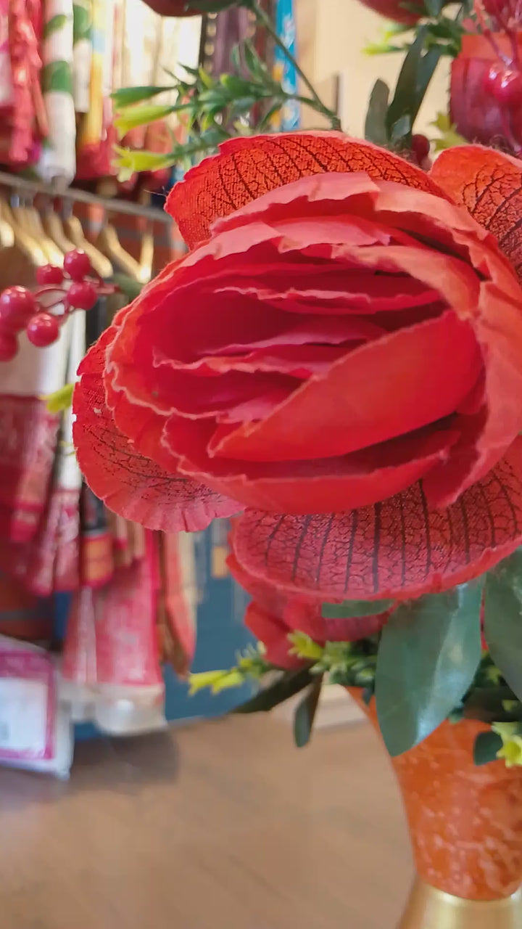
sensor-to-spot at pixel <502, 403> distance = 14.7 cm
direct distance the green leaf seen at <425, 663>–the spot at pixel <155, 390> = 10.1 cm
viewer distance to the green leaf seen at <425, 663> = 21.8 cm
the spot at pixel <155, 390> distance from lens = 16.6 cm
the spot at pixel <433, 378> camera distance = 14.9 cm
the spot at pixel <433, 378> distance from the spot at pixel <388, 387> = 0.8 cm
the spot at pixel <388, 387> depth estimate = 14.8 cm
